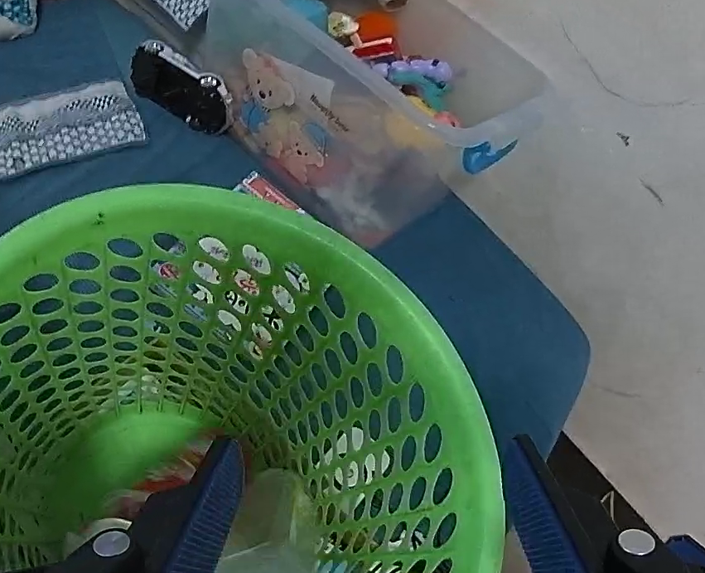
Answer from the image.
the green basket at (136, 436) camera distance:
38 cm
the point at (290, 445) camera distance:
36 cm
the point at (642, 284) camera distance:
69 cm
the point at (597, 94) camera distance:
61 cm
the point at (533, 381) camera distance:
67 cm
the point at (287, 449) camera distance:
37 cm
